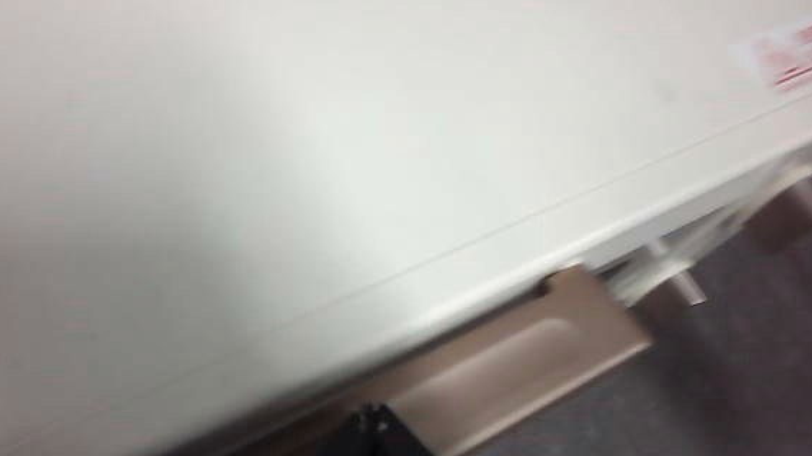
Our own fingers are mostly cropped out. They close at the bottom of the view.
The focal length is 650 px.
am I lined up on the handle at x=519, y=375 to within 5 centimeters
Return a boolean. True
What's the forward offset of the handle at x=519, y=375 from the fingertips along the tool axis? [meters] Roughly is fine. 0.03 meters
